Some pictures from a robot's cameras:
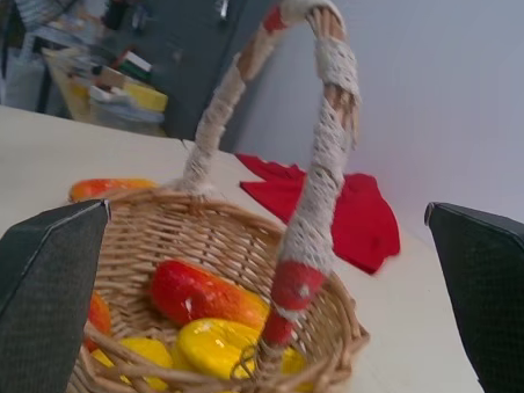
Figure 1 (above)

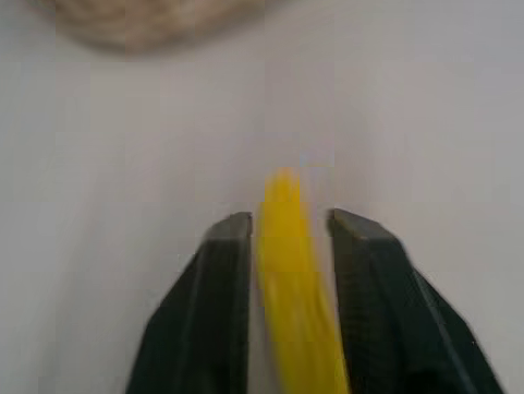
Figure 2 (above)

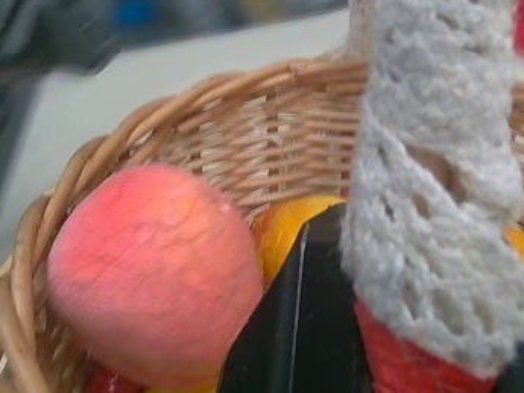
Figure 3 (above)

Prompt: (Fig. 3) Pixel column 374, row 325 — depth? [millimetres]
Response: Around 59 millimeters.

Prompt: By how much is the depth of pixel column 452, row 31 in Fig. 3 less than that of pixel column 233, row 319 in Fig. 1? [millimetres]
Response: 257 millimeters.

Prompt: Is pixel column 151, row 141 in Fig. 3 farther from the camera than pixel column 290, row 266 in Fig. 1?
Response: Yes.

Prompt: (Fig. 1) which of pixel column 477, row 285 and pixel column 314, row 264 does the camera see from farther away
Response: Pixel column 314, row 264.

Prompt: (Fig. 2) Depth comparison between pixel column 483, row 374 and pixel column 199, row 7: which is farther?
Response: Pixel column 199, row 7.

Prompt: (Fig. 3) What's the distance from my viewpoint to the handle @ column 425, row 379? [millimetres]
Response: Around 57 millimeters.

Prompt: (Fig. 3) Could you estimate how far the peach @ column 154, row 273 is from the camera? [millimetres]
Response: Around 162 millimeters.

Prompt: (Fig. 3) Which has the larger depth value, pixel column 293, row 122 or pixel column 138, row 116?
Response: Pixel column 293, row 122.

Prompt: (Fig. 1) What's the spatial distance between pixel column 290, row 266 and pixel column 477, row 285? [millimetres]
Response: Around 90 millimeters.

